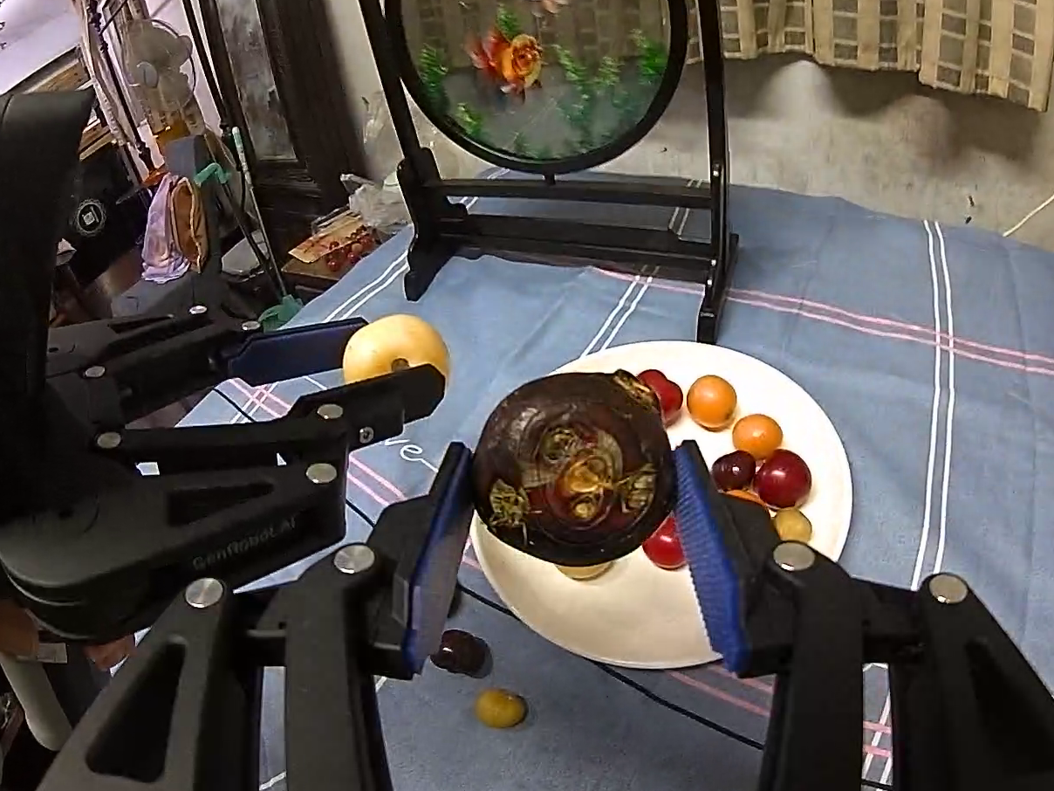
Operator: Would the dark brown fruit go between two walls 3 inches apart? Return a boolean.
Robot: true
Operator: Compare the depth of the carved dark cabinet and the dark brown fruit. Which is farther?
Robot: the carved dark cabinet
